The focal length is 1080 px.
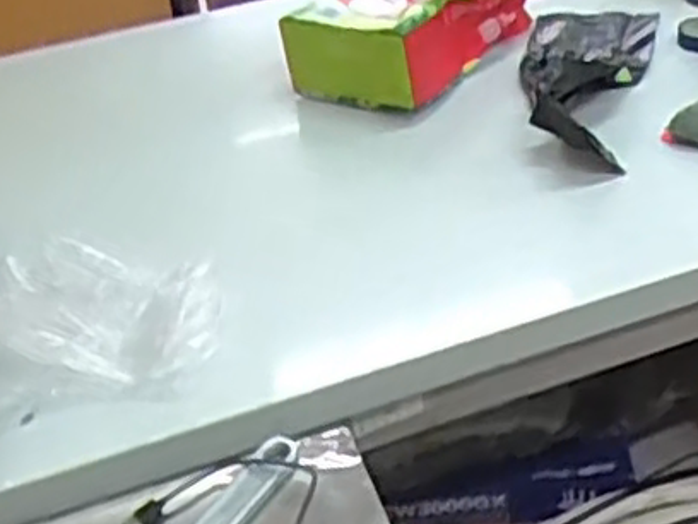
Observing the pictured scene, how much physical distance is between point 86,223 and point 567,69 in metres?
0.544

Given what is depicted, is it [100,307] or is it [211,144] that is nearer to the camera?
[100,307]

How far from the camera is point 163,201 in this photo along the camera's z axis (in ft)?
3.840

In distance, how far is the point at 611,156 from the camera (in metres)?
1.013

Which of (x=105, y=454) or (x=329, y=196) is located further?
(x=329, y=196)

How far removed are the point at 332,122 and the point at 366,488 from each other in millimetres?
466

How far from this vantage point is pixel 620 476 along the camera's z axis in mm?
1167

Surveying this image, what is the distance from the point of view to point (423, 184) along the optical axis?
3.457ft

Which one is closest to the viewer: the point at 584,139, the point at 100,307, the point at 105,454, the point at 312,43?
the point at 105,454

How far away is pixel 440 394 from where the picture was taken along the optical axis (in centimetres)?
89.7

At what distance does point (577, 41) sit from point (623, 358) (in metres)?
0.426

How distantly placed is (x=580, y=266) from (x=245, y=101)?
41.5 centimetres

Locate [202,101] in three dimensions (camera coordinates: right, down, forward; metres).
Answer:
(-0.160, -0.176, 1.194)

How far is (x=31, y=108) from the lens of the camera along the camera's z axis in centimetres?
121.5

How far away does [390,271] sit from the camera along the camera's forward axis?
1.113 m

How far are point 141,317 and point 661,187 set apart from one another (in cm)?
48.3

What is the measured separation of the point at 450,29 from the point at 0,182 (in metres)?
0.514

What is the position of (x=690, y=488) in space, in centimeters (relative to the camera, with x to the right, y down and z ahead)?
(36.4, 24.2, 114.9)

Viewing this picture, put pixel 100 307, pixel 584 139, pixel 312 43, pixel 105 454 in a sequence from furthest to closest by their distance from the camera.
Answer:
pixel 312 43, pixel 584 139, pixel 100 307, pixel 105 454

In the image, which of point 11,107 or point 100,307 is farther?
point 11,107

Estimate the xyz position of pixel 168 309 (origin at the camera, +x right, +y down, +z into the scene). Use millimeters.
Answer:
(-144, 37, 888)

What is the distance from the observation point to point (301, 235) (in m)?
1.125

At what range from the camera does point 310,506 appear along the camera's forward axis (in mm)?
760
